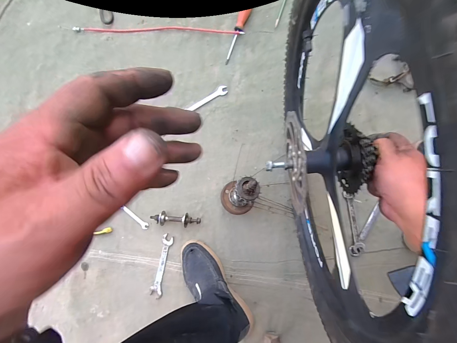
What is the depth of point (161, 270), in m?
0.65
